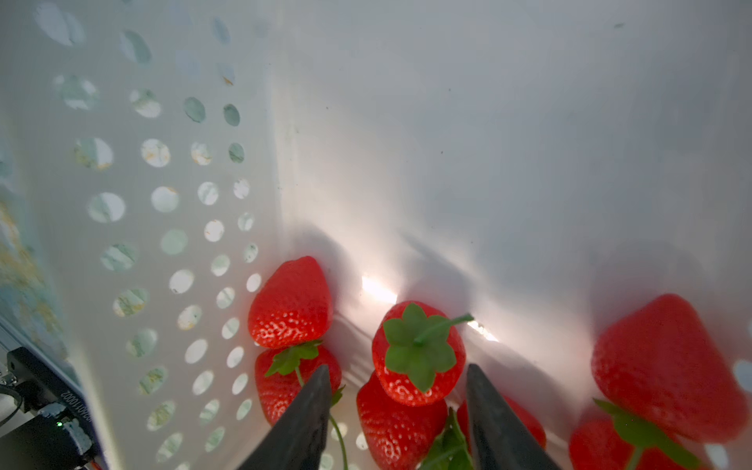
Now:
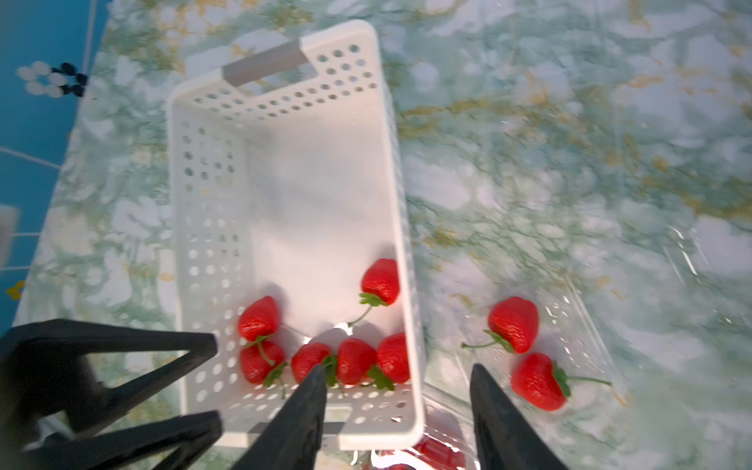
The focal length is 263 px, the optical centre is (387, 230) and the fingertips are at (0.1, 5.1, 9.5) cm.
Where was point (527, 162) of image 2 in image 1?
out of view
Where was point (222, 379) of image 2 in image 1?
[222, 412]
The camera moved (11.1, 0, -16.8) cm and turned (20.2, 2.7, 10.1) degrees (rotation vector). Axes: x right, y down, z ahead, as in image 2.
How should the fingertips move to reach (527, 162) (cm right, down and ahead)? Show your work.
In image 1: out of view, so can't triangulate
Depth by eye ≈ 24.7 cm
Right of the camera ≈ 13.1 cm
Down from the camera ≈ -6.0 cm
From the fingertips = (right, down, depth) − fingertips = (13.1, -6.0, 24.7) − (0.1, 5.1, 9.5) = (13.0, -11.1, 15.2) cm
Is that point where the fingertips would close? no
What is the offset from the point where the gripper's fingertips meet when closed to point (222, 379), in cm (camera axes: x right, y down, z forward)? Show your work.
In image 1: (222, 412)
Lens distortion: small
Corrected for the turn = (222, 412) rotated by (-20.2, -2.7, -10.1) degrees = (183, 667)
Disparity in y = 667 − 379 = 288 px
Pixels from centre = 667 − 230 = 437 px
Depth = (focal length × move down − pixels from centre × move ahead) / disparity = (263 × 0 − 437 × (-16.8)) / 288 = (0 − (-7341.6)) / 288 = 7341.6 / 288 = 25.5 cm
Right of the camera ≈ -16.2 cm
Down from the camera ≈ 13.5 cm
From the fingertips = (right, down, depth) − fingertips = (-16.2, 13.5, 25.5) − (0.1, 5.1, 9.5) = (-16.3, 8.4, 16.0) cm
Is that point where the fingertips would close? no
